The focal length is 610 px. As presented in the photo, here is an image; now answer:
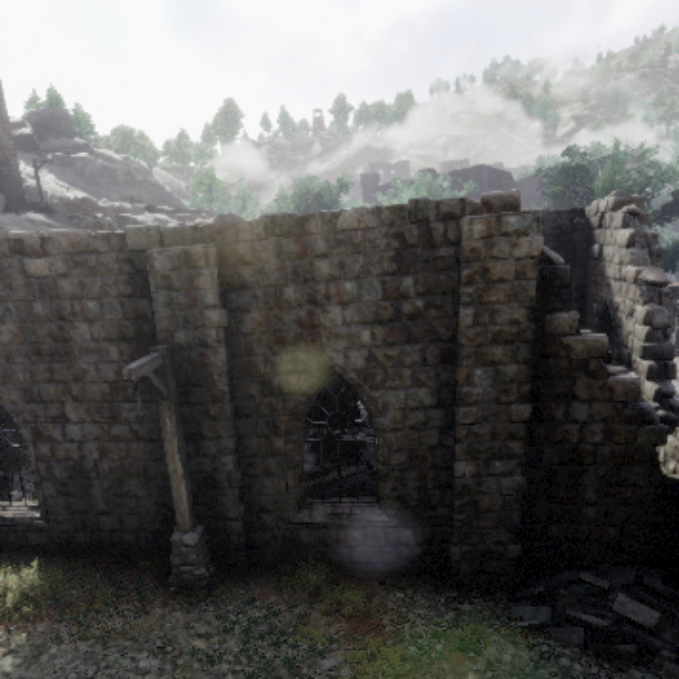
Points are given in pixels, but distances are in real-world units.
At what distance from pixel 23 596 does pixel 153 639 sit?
310 centimetres

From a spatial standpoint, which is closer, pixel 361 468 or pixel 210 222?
pixel 210 222

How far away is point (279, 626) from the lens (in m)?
10.3

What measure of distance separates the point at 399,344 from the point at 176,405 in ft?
13.9

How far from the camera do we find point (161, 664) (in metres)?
9.18

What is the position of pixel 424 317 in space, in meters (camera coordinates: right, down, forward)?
(1.54, -0.33, 11.29)

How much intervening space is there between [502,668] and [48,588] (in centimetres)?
855

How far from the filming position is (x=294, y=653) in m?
9.46

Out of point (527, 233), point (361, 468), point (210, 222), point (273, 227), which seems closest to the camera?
point (527, 233)

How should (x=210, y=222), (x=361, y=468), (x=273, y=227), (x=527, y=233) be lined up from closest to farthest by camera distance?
(x=527, y=233), (x=273, y=227), (x=210, y=222), (x=361, y=468)

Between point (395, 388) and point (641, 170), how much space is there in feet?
113

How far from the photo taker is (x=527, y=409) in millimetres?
11001

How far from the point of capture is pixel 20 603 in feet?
35.0

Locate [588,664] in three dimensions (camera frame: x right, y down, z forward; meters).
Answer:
(4.13, 5.37, 9.37)

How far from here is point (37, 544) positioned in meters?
12.8

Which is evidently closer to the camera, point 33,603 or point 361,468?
point 33,603

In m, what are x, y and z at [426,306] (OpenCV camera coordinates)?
(1.56, -0.53, 11.25)

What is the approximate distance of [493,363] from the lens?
11.0 meters

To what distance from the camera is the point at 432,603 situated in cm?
1109

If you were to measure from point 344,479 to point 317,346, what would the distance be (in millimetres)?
6365

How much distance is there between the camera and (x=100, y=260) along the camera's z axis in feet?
38.7

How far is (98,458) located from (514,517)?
856 centimetres

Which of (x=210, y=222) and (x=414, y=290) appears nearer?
(x=414, y=290)
